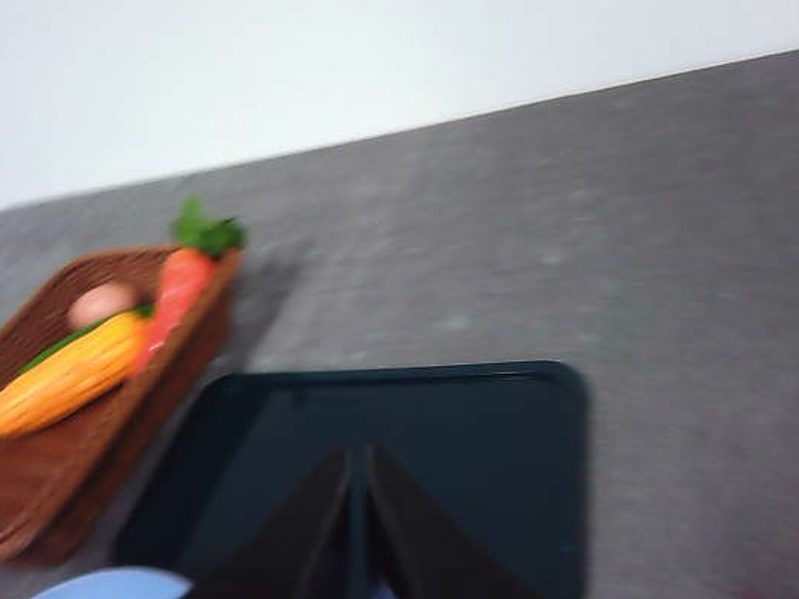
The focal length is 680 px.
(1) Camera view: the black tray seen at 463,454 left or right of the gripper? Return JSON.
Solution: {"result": "right"}
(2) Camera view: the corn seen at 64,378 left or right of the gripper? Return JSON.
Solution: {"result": "left"}
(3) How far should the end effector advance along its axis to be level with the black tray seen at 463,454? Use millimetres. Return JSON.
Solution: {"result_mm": 215}
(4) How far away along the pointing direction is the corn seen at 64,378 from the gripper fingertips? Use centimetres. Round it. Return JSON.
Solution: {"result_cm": 34}
